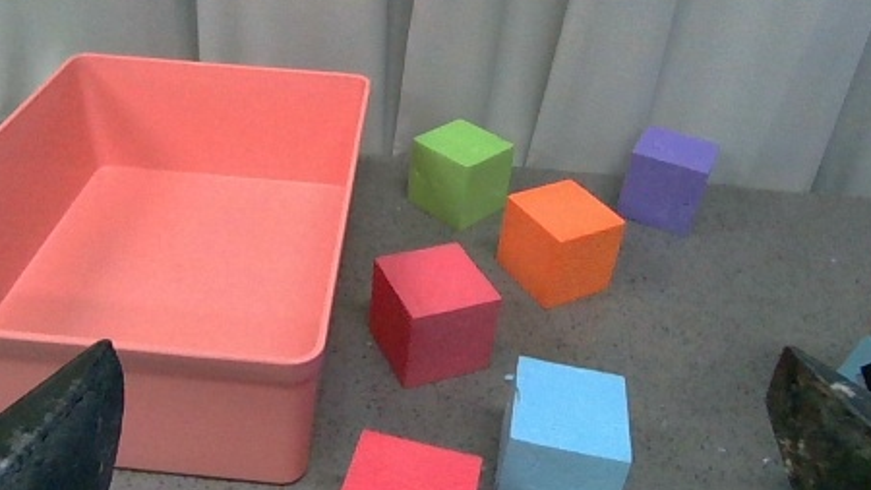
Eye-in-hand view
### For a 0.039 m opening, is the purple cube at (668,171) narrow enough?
no

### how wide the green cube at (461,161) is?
About 0.083 m.

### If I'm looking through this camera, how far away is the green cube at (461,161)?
Somewhere near 0.616 m.

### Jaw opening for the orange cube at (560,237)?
Looks like 0.097 m.

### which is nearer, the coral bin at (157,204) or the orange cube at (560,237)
The closer one is the orange cube.

